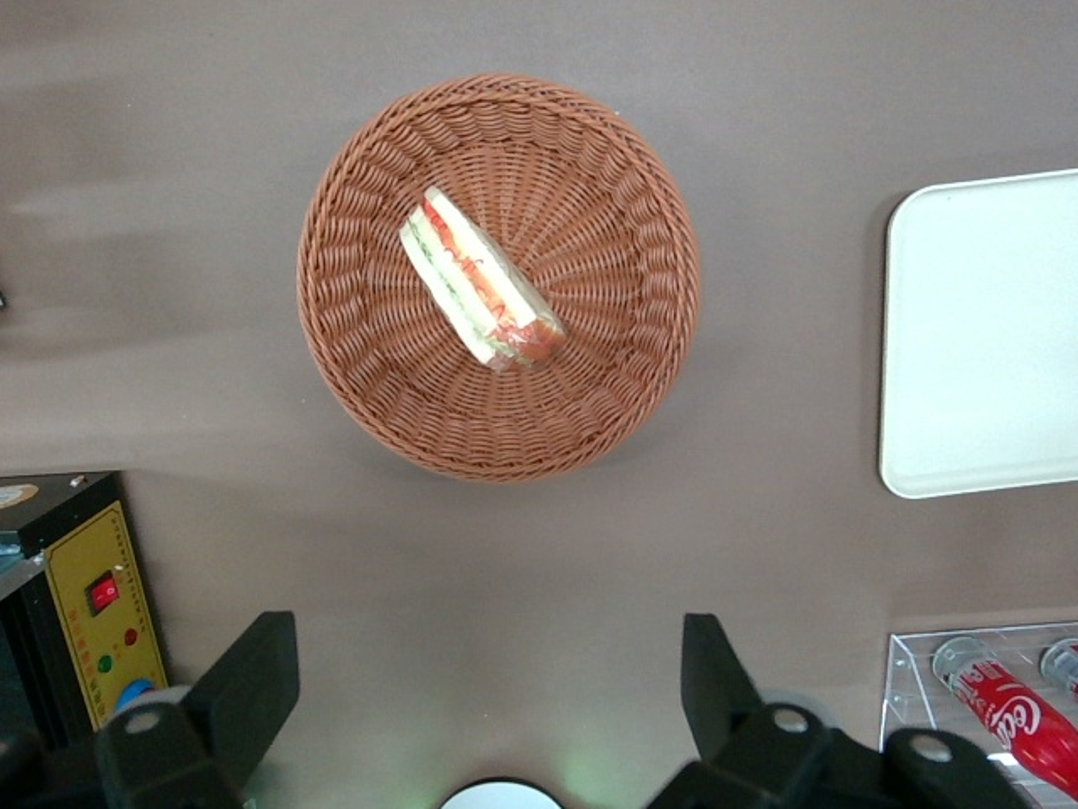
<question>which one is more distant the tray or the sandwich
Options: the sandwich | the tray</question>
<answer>the tray</answer>
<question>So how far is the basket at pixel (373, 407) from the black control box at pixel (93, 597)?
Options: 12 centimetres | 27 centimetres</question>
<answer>27 centimetres</answer>
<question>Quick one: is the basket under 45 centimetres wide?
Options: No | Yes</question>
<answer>Yes</answer>
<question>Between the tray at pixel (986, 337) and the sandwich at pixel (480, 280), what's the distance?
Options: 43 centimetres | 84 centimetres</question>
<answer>43 centimetres</answer>
